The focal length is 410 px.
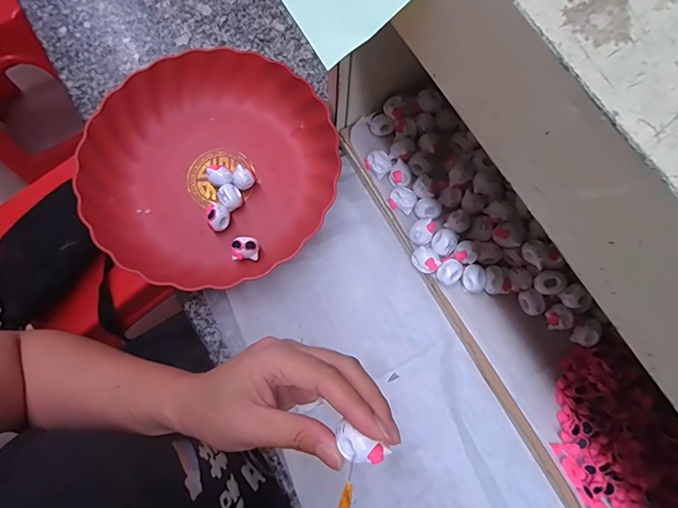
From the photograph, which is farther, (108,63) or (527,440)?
(108,63)

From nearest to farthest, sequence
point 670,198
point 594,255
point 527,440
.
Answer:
point 670,198, point 594,255, point 527,440

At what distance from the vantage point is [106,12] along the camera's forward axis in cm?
48.8

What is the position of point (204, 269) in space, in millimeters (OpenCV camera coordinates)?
(-132, 15, 397)

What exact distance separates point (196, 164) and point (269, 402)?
11.74 inches

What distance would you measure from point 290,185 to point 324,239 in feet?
0.231

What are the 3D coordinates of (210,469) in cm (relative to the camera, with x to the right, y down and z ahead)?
(-10.1, 16.7, 31.6)

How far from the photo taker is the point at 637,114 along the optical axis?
5.42 inches

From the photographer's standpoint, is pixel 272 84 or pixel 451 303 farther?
pixel 272 84

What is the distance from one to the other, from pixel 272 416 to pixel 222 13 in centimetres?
47.9

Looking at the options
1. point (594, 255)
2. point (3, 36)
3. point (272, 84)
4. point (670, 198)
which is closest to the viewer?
point (670, 198)

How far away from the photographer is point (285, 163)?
17.17 inches

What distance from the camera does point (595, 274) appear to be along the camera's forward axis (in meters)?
0.181

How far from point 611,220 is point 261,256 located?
0.304 m

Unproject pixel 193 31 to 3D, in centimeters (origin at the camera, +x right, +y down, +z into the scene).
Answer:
(-17.3, -26.4, 48.2)

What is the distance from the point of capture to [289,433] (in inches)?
8.23

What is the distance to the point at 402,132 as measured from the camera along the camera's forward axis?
41.5 centimetres

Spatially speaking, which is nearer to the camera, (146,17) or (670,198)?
(670,198)

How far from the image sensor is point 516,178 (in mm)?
196

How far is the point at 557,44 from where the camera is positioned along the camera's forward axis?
0.476 feet

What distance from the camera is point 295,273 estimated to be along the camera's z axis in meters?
0.402

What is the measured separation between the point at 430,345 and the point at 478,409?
0.230 ft

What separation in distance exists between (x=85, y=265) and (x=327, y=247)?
17.06 inches
